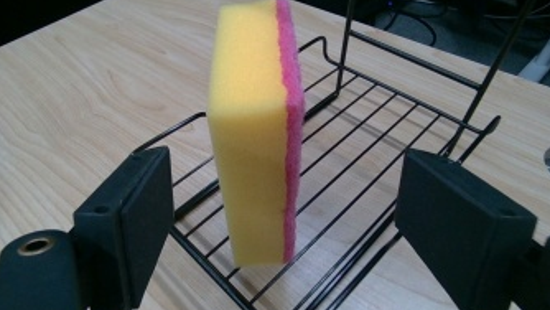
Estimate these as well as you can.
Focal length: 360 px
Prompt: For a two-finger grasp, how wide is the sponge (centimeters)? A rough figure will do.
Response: 3

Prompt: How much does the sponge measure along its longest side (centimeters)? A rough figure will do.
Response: 12

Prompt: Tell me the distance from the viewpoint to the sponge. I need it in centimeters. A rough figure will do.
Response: 10

